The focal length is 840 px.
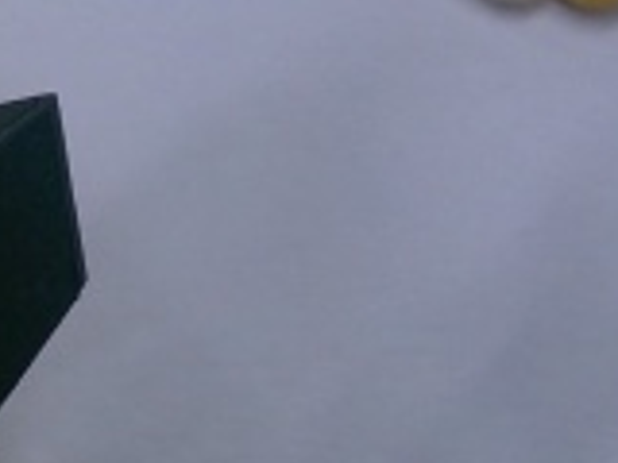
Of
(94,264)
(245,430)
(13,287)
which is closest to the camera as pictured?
(13,287)

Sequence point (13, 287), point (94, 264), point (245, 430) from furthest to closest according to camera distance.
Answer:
point (94, 264) > point (245, 430) > point (13, 287)

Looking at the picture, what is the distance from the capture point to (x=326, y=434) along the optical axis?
0.614 feet

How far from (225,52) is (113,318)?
0.265ft

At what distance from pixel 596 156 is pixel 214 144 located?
0.328ft

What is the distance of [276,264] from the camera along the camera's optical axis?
8.19 inches

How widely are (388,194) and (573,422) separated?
0.231ft

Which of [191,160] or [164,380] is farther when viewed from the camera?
[191,160]

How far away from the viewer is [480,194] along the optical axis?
0.20m

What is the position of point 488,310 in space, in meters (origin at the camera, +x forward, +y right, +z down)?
(0.191, 0.041, 0.018)

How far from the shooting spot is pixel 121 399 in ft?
0.66

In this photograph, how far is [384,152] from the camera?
0.708 ft

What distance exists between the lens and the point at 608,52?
0.708 ft

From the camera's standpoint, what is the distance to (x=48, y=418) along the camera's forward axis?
0.20 m

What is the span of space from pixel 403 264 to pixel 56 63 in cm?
12.2

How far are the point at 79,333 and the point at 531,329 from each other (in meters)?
0.11

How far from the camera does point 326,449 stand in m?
0.19

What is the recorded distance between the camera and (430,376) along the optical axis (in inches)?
7.39

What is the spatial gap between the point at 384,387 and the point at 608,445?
0.05 metres

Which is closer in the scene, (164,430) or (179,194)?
(164,430)

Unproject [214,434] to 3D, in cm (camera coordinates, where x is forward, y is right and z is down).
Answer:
(19.3, -2.0, 4.4)

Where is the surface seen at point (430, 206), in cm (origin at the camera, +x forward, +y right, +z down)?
(20.6, 3.0, -0.6)

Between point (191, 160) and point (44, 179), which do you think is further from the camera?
point (191, 160)
